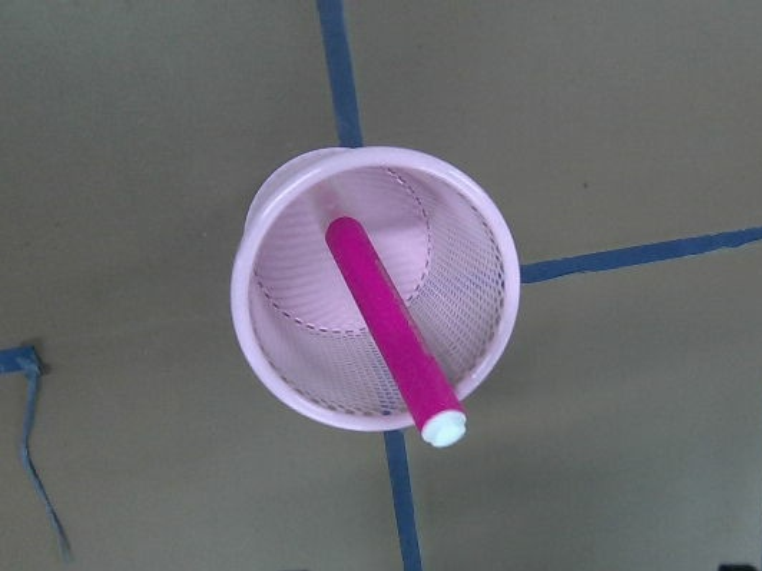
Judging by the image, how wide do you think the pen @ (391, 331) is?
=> 0.6 in.
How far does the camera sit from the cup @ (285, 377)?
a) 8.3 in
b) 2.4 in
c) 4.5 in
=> a
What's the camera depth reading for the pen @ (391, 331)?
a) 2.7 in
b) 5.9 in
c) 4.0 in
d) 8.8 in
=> d
